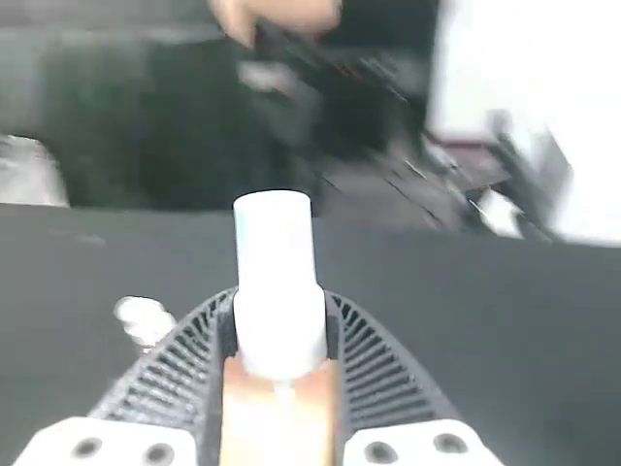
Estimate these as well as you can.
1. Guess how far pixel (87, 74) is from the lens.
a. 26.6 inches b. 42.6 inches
a.
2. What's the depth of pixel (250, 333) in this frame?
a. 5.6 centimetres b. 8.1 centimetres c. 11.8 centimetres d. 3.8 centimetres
c.
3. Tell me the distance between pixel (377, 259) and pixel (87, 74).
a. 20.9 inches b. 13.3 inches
a.
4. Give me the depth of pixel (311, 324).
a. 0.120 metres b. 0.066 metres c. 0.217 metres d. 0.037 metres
a.
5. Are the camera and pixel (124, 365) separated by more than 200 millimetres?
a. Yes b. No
a.
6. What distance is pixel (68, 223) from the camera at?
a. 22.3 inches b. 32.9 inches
a.
